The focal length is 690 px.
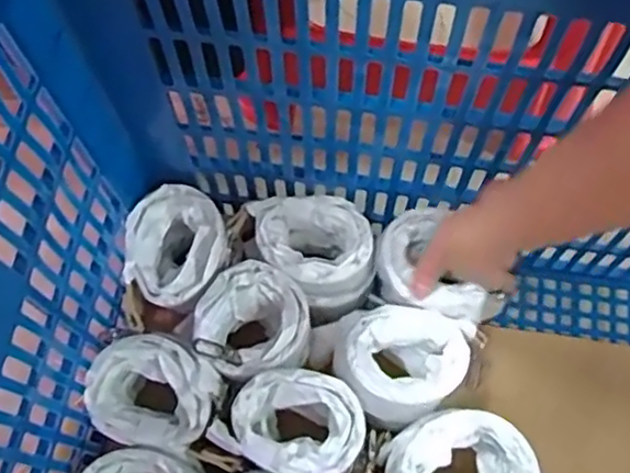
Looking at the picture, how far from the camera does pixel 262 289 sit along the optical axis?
600 mm

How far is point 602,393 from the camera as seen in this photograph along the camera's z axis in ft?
2.146

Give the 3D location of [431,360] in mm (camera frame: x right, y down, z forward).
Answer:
(99, 105, 582)

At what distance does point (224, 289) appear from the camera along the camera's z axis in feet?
1.945

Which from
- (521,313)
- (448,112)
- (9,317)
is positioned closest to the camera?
(9,317)

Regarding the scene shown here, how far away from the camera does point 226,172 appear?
23.91 inches

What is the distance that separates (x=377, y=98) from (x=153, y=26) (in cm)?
15.3

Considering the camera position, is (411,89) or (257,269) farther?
(257,269)

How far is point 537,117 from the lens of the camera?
46.0cm

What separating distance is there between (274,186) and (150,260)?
0.422 feet

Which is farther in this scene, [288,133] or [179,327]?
[179,327]

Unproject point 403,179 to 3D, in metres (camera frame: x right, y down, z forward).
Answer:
(0.073, -0.047, 0.571)

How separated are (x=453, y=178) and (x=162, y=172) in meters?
0.269

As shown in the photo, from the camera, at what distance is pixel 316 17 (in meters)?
0.397

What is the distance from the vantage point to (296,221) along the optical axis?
2.049ft

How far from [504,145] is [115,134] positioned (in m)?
0.307

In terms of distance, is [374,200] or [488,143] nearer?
[488,143]

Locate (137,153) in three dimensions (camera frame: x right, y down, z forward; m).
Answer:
(-0.157, -0.074, 0.610)

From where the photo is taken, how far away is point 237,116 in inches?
20.50

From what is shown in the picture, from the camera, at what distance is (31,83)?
1.388 feet

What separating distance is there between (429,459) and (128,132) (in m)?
0.364

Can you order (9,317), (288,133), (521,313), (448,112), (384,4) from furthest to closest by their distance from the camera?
(521,313) → (288,133) → (448,112) → (9,317) → (384,4)

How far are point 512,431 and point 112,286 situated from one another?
1.195ft
